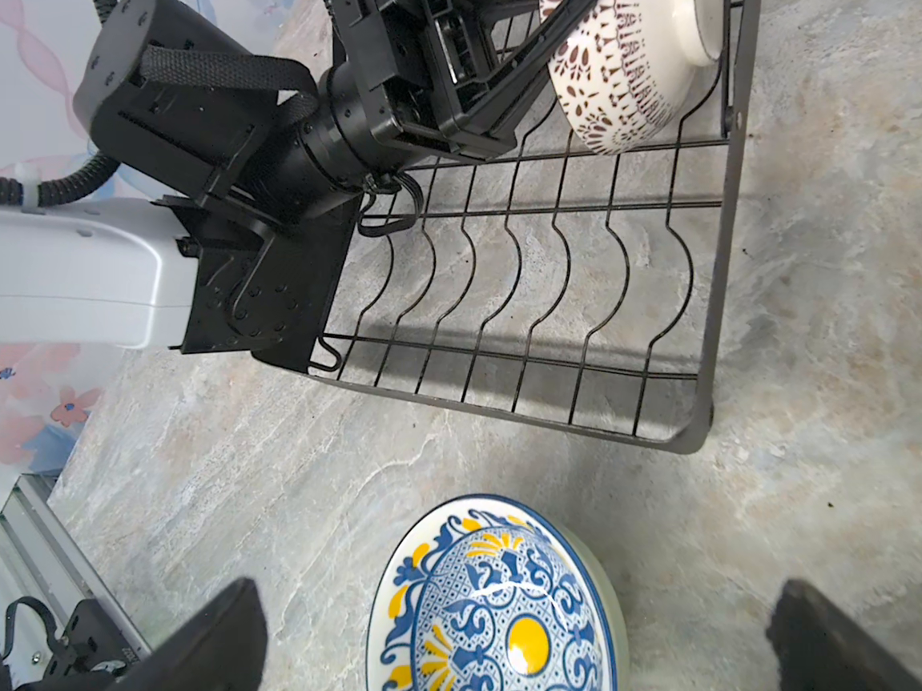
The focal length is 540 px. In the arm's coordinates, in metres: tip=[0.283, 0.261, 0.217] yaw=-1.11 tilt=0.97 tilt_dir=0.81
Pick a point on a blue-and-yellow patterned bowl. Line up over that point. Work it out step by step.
Blue-and-yellow patterned bowl: pixel (497, 641)
Going straight down, the gripper lands at: (714, 580)
Offset right in the picture ≈ -0.103 m
Offset up in the picture ≈ -0.026 m
Picture right, in the arm's axes = (cos(yaw), sin(yaw)) = (cos(-1.11), sin(-1.11)) = (0.445, -0.896)
Picture up, in the arm's axes = (-sin(yaw), cos(yaw)) = (0.896, 0.445)
Move = offset right × picture right + offset up × picture up = -0.103 × (0.445, -0.896) + (-0.026) × (0.896, 0.445) = (-0.069, 0.081) m
Target = tip + move = (0.283, 0.261) + (-0.069, 0.081) = (0.214, 0.342) m
Distance to move = √((-0.069)² + 0.081²) = 0.106 m
Lined up before moving (within 0.02 m)? 0.106 ≥ 0.02, so no
